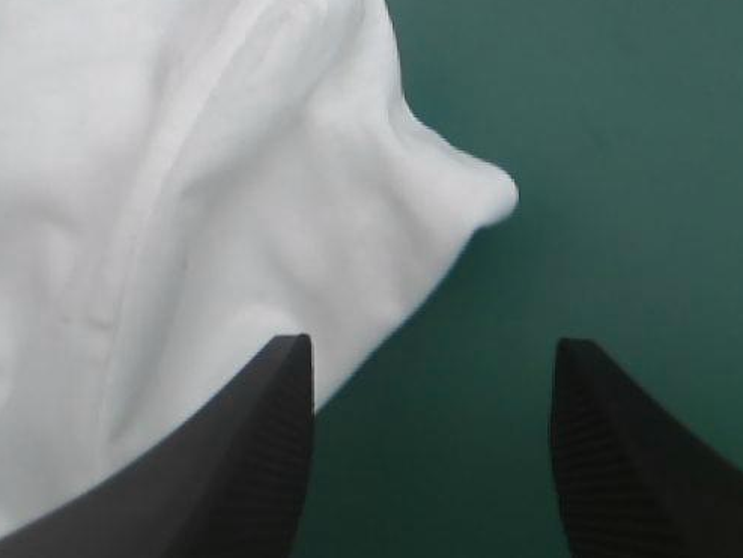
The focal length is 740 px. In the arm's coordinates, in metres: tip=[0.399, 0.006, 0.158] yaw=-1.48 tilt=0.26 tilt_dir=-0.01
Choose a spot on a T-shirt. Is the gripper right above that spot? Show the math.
T-shirt: pixel (170, 157)
Going straight down, the gripper lands at: (421, 287)
Error right in the picture ≈ -0.063 m
Error up in the picture ≈ 0.034 m
Picture right, in the arm's axes = (cos(yaw), sin(yaw)) = (cos(-1.48), sin(-1.48)) = (0.091, -0.996)
Picture up, in the arm's axes = (-sin(yaw), cos(yaw)) = (0.996, 0.091)
Move = error right × picture right + error up × picture up = -0.063 × (0.091, -0.996) + 0.034 × (0.996, 0.091) = (0.028, 0.066) m
Target = tip + move = (0.399, 0.006) + (0.028, 0.066) = (0.427, 0.072) m
Distance to move = √(0.028² + 0.066²) = 0.072 m
Lined up (within 0.02 m)? 0.072 ≥ 0.02, so no
